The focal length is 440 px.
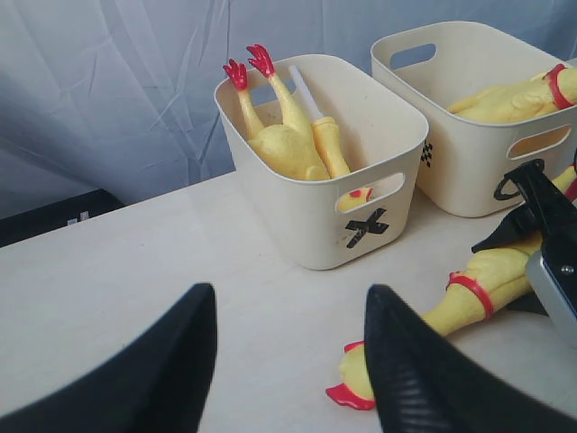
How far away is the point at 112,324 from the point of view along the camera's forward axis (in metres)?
0.487

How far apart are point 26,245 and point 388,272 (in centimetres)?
46.5

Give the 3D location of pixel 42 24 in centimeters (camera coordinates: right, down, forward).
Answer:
(-32.7, -22.8, 59.8)

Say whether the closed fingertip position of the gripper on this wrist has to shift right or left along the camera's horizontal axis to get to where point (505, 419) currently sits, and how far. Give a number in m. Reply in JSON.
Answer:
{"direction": "right", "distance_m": 0.028}

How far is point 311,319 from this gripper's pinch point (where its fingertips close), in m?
0.364

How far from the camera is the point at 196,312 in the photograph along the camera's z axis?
9.8 centimetres

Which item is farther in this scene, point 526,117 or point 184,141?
point 184,141

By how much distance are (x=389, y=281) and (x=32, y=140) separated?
611 millimetres

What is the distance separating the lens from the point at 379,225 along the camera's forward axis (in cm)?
49.3

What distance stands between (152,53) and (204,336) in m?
0.637

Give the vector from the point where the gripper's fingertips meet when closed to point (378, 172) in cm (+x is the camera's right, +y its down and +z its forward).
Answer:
(8.4, -5.4, 30.4)

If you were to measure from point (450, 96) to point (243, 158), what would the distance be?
371 millimetres

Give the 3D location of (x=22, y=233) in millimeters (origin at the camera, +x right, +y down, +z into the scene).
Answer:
(-506, 70, 858)

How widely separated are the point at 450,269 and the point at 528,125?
0.172 m

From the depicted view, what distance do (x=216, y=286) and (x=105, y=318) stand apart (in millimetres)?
125

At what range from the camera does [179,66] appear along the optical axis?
2.263 ft

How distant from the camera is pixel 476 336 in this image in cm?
43.6

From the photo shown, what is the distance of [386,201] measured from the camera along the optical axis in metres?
0.469

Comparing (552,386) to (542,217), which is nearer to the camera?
(542,217)

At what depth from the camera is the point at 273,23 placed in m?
0.694

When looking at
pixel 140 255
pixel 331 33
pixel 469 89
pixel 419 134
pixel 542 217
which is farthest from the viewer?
pixel 331 33

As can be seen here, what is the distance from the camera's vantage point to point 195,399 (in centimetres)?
9.9

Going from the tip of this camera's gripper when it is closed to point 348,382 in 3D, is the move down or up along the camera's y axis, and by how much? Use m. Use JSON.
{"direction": "down", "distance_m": 0.133}

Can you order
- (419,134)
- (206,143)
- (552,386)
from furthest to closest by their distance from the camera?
1. (206,143)
2. (419,134)
3. (552,386)

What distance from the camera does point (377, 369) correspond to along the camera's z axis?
0.105m

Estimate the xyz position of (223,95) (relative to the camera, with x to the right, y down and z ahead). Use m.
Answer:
(-0.084, -0.131, 0.576)

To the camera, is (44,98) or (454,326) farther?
(44,98)
